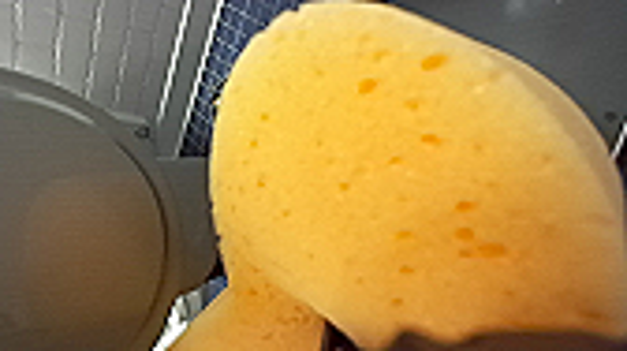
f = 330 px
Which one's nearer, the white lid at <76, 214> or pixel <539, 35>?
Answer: The white lid at <76, 214>.
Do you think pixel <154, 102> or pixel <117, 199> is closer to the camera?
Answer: Pixel <117, 199>.
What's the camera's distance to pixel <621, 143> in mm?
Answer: Approx. 328 millimeters.
